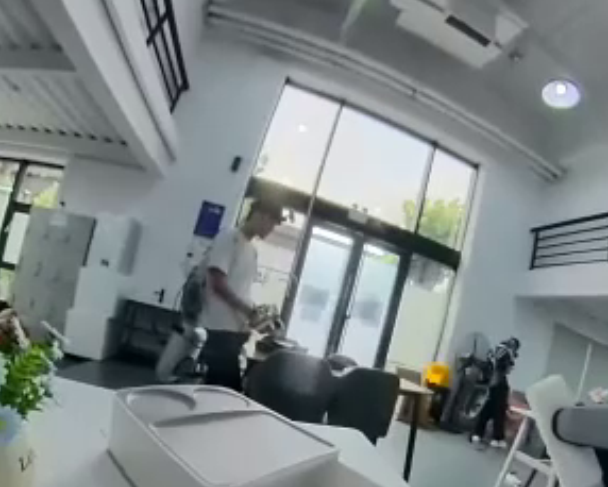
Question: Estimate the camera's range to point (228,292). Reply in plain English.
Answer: Around 1.81 metres.

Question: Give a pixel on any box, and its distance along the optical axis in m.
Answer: (222,447), 0.30 metres

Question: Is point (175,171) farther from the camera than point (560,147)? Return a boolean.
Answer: false

